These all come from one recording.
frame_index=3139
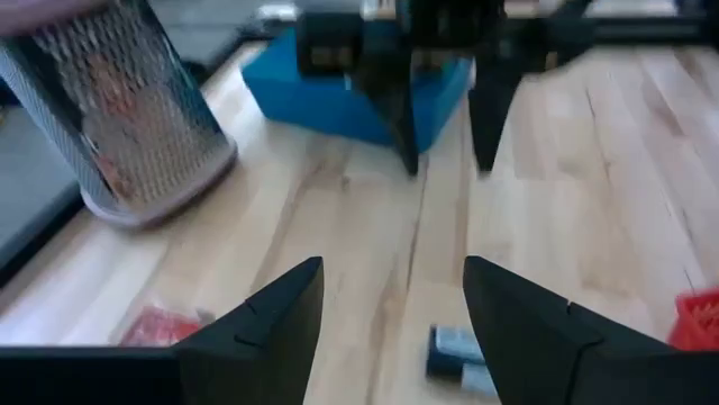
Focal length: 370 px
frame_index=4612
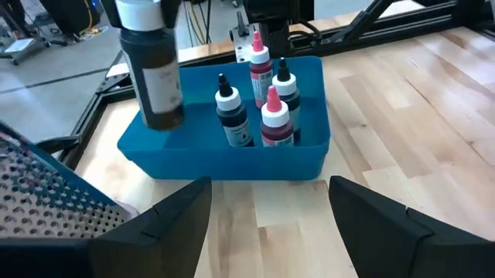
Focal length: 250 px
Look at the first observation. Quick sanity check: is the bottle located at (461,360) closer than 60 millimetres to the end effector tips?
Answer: no
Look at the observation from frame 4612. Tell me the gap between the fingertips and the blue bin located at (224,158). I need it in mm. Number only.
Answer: 177
